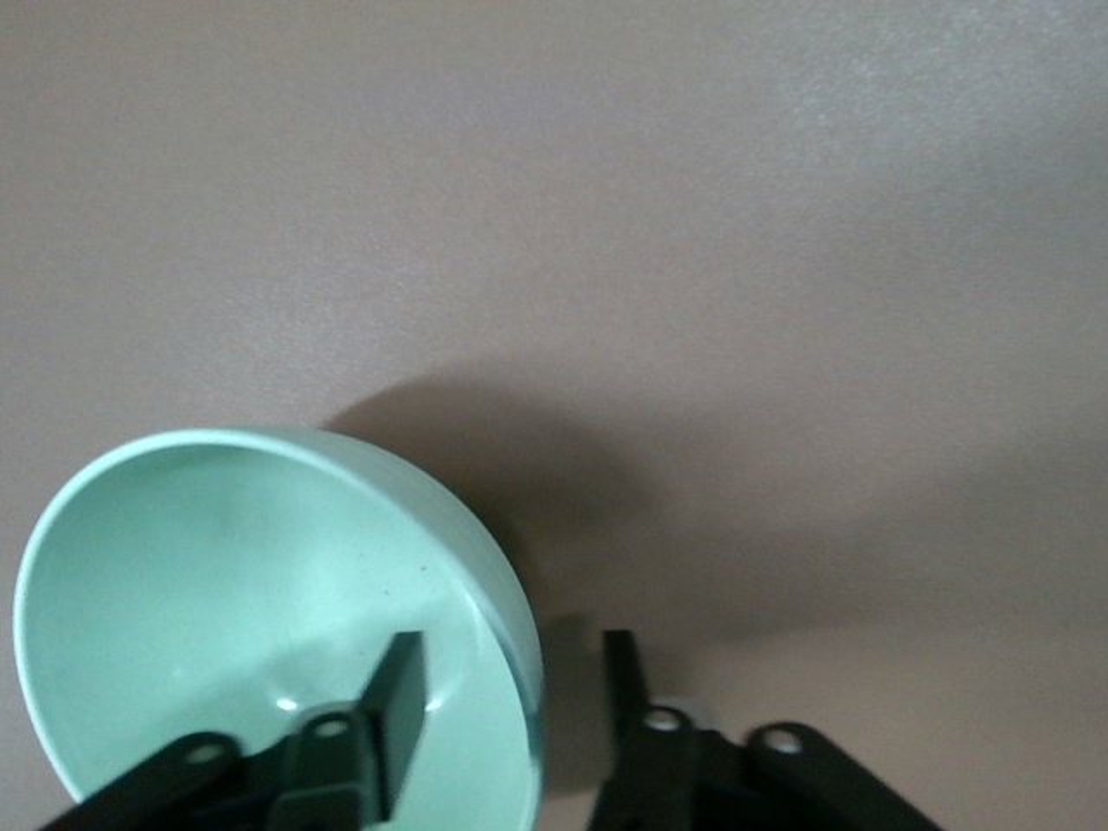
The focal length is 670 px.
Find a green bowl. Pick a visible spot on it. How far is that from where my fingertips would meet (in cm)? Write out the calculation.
Where the fingertips would meet: pixel (513, 662), depth ≈ 16.4 cm
Green bowl: pixel (220, 580), depth ≈ 19.1 cm
Ahead = object depth - fingertip depth = 19.1 - 16.4 = 2.7 cm
Right of the fingertips ≈ -8.6 cm
Down from the fingertips ≈ -1.3 cm
Distance = sqrt(ahead^2 + right^2 + down^2) = sqrt(2.7^2 + (-8.6)^2 + (-1.3)^2) = 9.1 cm
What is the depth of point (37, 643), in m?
0.159
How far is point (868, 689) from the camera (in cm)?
17.9
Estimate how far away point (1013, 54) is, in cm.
14.3
